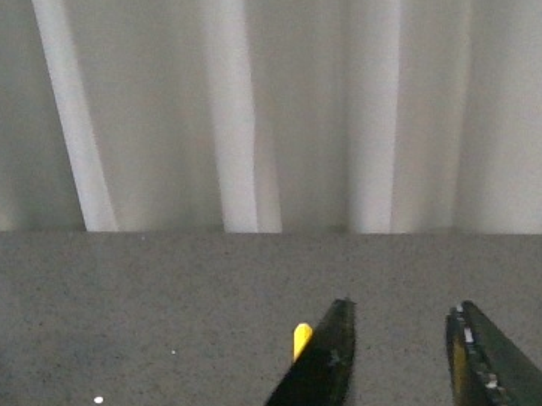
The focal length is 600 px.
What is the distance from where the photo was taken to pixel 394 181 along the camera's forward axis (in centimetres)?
61.0

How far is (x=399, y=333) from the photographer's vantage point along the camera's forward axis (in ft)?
1.65

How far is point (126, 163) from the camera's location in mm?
654

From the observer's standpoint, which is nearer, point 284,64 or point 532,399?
point 532,399

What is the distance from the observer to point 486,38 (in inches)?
22.07

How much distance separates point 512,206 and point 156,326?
1.279ft

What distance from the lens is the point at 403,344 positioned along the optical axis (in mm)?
490

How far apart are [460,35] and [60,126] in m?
0.45

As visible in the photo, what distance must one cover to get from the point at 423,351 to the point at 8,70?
506mm

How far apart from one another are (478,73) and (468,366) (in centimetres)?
55.7

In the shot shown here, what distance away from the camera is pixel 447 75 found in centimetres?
58.6

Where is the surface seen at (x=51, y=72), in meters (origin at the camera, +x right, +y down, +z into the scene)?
(-0.209, -0.126, 0.592)

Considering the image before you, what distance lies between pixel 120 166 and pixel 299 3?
0.834 ft

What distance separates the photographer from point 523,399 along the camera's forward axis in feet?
0.23

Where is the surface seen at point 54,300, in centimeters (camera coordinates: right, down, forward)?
(-20.0, 9.1, 58.3)

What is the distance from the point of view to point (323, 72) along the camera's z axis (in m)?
0.61

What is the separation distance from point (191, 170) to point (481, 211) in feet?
1.11

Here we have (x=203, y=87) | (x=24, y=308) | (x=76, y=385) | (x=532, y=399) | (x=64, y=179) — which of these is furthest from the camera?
(x=64, y=179)

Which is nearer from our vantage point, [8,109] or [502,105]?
[502,105]

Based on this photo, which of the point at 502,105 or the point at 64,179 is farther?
the point at 64,179

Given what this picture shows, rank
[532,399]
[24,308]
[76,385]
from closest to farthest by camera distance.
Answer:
[532,399] < [76,385] < [24,308]

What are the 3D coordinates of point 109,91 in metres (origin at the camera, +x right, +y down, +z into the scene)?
(-0.158, -0.110, 0.606)

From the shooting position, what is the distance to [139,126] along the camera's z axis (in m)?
0.65
